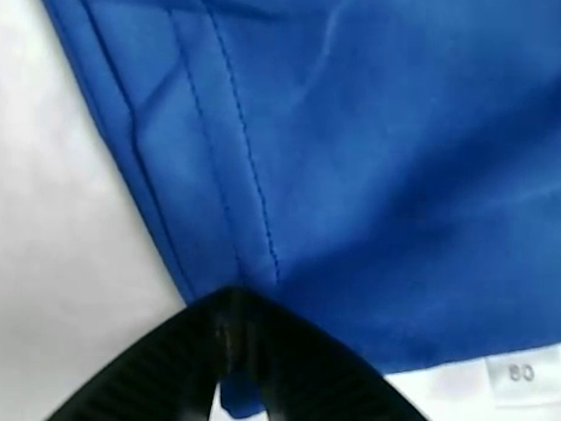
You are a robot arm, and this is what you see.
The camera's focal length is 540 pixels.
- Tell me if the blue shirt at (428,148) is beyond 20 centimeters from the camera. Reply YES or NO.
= NO
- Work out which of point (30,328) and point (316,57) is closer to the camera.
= point (316,57)
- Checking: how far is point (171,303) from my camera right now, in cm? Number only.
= 13.6
